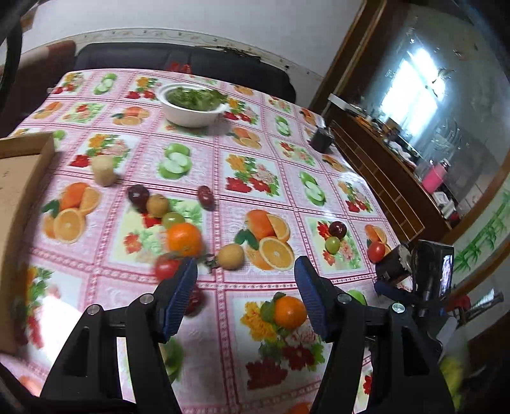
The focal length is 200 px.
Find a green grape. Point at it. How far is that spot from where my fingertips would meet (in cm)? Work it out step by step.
Where the fingertips would meet: at (244, 260), depth ≈ 13.1 cm
Green grape: at (172, 219), depth ≈ 18.9 cm
Forward = object depth - fingertip depth = 18.9 - 13.1 = 5.8 cm
Right of the fingertips ≈ -7.3 cm
Down from the fingertips ≈ -2.4 cm
Distance = sqrt(forward^2 + right^2 + down^2) = sqrt(5.8^2 + (-7.3)^2 + (-2.4)^2) = 9.6 cm
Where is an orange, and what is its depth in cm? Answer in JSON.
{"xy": [289, 311], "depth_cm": 15.3}
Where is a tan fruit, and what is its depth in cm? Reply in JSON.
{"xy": [229, 256], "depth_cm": 18.3}
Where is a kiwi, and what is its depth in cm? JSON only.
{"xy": [157, 205], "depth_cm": 18.8}
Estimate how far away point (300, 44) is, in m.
1.213
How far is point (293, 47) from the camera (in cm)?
123.6
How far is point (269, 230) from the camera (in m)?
0.250
